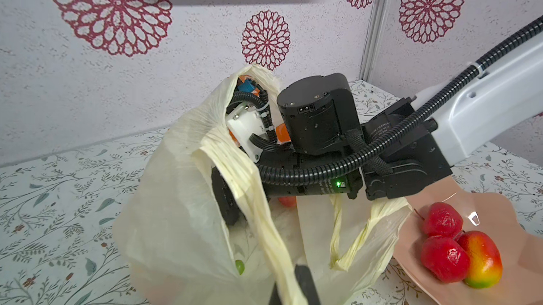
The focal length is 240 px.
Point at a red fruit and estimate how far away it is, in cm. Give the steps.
Location: (445, 258)
Opposite edges: (432, 272), (458, 244)
Size in the image = √((458 − 432)² + (272 − 244)²) = 38 px
Actual size ≈ 5.1 cm
Depth = focal length × actual size ÷ size in the image = 240 × 5.1 ÷ 38 = 32.2 cm
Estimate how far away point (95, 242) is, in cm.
37.3
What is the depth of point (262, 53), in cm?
74.1
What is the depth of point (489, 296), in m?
0.330
